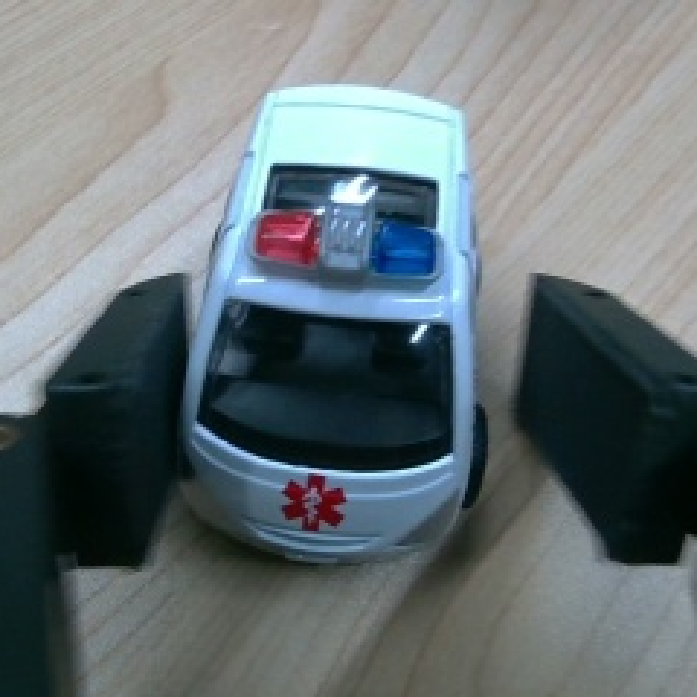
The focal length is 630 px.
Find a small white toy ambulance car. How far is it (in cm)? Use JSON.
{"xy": [335, 422], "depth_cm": 7.8}
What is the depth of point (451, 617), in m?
0.09
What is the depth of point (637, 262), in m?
0.12
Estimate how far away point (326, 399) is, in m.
0.08
